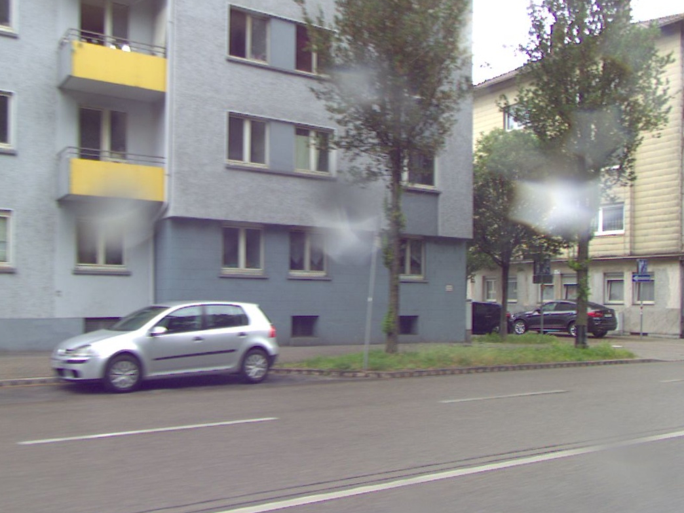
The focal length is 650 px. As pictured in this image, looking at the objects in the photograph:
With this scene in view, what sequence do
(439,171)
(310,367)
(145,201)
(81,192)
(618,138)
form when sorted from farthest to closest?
(439,171), (618,138), (145,201), (81,192), (310,367)

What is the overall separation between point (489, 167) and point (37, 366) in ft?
55.6

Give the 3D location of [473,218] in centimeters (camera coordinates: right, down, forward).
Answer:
(450, -126, 2386)

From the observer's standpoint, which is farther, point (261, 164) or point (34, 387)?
point (261, 164)

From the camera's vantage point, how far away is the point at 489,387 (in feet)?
37.6

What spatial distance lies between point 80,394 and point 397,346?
33.4 ft

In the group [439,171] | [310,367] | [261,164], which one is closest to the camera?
[310,367]

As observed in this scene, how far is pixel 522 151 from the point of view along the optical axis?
78.1 ft

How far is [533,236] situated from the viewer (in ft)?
80.5

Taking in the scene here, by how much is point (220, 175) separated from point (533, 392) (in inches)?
369

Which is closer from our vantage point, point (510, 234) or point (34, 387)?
point (34, 387)

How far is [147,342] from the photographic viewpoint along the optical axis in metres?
10.3

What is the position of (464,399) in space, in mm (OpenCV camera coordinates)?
(1781, 2044, 9904)

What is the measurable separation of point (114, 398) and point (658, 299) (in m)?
27.2

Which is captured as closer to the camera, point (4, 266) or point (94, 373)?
point (94, 373)

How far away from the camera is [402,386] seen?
36.8ft

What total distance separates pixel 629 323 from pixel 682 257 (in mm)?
3412

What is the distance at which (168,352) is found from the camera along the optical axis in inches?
413

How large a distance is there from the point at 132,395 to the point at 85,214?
724 centimetres

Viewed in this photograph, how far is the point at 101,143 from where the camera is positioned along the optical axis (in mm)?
15880

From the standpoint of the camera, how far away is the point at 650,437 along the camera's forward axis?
291 inches

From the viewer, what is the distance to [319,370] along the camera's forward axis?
528 inches

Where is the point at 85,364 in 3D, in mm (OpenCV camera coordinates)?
(-4056, 1648, 9703)
